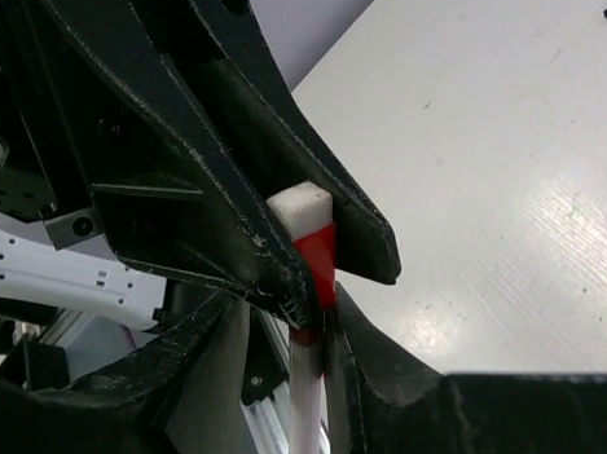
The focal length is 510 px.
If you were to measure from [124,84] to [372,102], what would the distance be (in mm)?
580

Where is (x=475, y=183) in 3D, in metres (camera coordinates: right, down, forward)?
(0.178, -0.045, 0.526)

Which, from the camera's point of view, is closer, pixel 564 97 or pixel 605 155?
pixel 605 155

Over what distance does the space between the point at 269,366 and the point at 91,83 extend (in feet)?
1.67

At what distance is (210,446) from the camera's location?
3.59 inches

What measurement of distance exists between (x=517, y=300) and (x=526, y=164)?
0.447 feet

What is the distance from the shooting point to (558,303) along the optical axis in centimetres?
43.5

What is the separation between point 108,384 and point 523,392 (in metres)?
0.06

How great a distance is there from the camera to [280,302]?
0.363 feet

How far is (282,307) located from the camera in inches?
4.38

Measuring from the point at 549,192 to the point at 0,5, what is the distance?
0.46 meters

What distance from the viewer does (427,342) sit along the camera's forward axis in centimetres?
49.8

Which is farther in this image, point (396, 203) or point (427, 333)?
point (396, 203)

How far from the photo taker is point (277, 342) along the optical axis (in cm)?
61.8

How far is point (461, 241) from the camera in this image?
513mm

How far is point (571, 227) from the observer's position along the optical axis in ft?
1.48

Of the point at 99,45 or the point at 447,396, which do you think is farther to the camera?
the point at 99,45

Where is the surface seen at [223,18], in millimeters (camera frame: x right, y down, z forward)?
(-20, -52, 127)

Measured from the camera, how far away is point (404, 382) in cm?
7.4

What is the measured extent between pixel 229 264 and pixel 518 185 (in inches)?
17.24

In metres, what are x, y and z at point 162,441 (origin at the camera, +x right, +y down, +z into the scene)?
(-0.017, 0.027, 0.063)

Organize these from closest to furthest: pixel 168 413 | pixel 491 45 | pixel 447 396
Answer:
pixel 447 396 < pixel 168 413 < pixel 491 45

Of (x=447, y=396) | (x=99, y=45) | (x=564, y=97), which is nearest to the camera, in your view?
(x=447, y=396)
